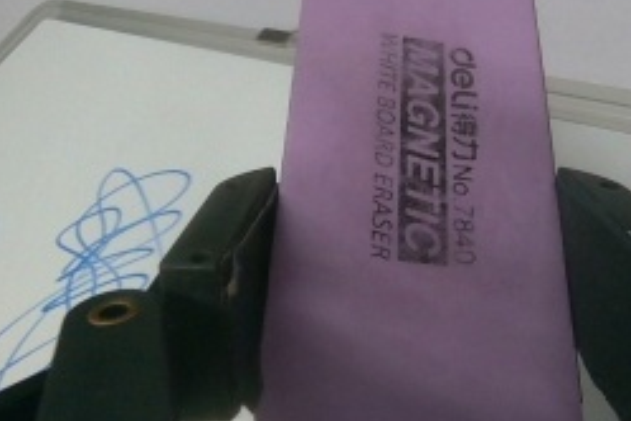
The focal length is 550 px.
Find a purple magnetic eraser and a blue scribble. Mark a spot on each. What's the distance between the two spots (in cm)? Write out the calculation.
Purple magnetic eraser: pixel (421, 386), depth ≈ 7.6 cm
Blue scribble: pixel (112, 247), depth ≈ 23.3 cm
Offset across the image ≈ 11.3 cm
Depth offset = 23.3 - 7.6 = 15.7 cm
Total distance = √(offset across the image² + depth offset²) = √(11.3² + 15.7²) = 19.3 cm
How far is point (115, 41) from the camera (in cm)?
32.0
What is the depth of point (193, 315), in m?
0.07
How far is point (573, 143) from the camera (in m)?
0.19
